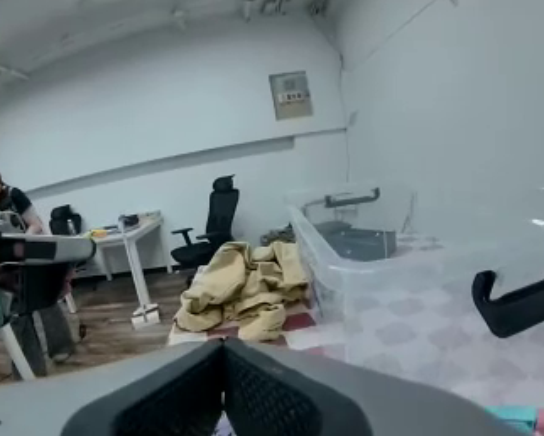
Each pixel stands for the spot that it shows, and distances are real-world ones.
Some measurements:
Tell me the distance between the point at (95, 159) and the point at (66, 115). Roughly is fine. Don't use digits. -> Seventy-four centimetres
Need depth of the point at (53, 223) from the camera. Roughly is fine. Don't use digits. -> Two hundred sixty-three centimetres
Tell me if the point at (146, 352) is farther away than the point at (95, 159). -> Nope
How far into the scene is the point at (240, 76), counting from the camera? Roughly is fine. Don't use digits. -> Two hundred seventy-five centimetres
